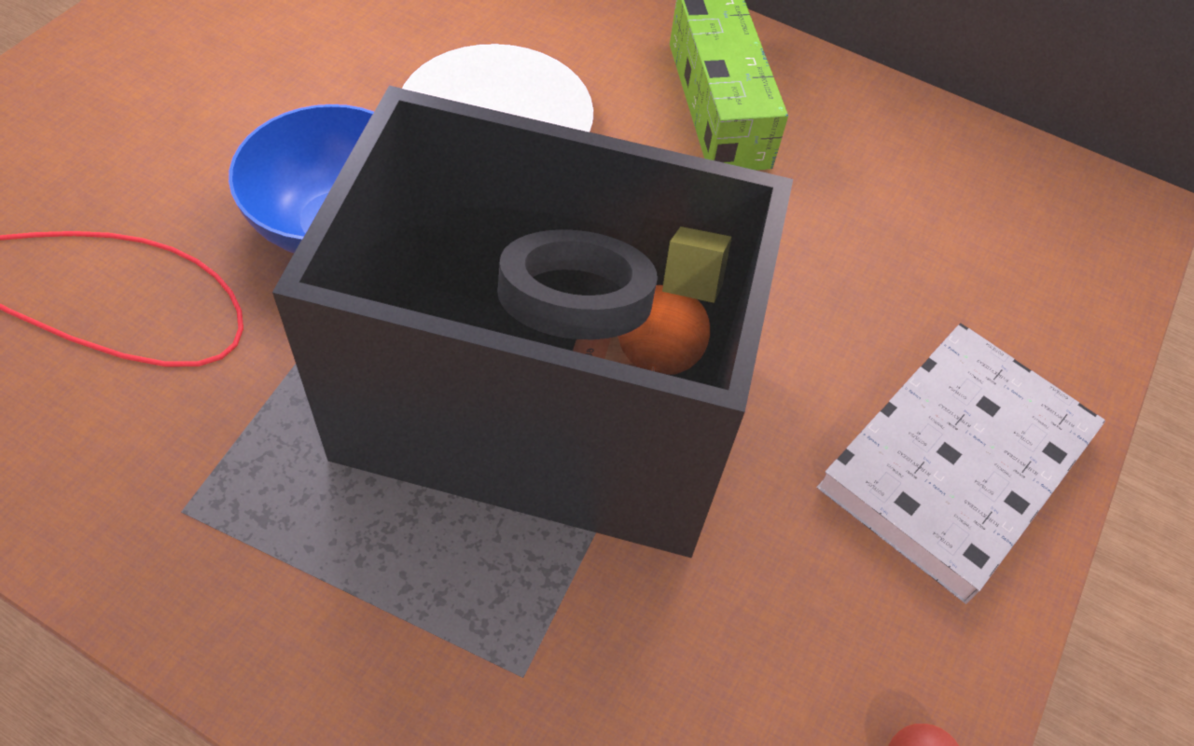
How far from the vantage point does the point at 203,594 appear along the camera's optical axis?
743 mm

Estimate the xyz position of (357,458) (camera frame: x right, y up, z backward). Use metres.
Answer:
(-0.188, -0.067, -0.790)

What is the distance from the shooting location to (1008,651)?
0.76 metres

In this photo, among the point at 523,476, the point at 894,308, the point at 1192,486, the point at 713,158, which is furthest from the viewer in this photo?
the point at 1192,486

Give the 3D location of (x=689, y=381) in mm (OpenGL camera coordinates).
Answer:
(56, -5, -609)

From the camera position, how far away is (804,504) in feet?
2.68

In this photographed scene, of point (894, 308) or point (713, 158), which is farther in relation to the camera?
point (713, 158)

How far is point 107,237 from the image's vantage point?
0.92 meters

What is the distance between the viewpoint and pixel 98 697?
4.818ft

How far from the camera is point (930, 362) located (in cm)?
86.9

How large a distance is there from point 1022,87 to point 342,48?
2.372 ft

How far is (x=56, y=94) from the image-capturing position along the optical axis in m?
1.02

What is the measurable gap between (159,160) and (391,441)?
1.427 feet

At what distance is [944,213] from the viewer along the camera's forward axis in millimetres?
1007

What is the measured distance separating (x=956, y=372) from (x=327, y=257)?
53.1cm

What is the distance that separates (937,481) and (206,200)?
70.3cm

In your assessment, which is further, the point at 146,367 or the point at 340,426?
the point at 146,367
